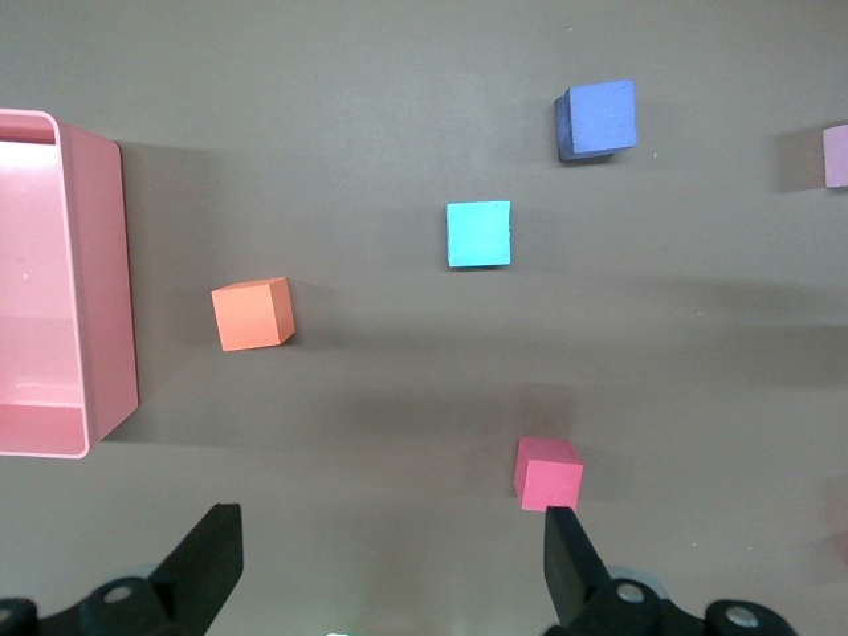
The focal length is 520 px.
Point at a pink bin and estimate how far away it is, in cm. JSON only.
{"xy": [69, 387], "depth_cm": 58.6}
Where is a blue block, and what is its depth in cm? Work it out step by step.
Position in the image: (596, 113)
Opposite edges: (556, 125), (635, 114)
Apparent span = √((635 − 556)² + (125 − 114)²) = 80 px
Real span ≈ 7.3 cm
Distance from the camera = focal length × real span ÷ apparent span = 520 × 7.3 ÷ 80 = 47.5 cm
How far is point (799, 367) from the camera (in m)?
0.572
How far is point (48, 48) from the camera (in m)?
0.517
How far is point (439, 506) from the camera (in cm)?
61.4
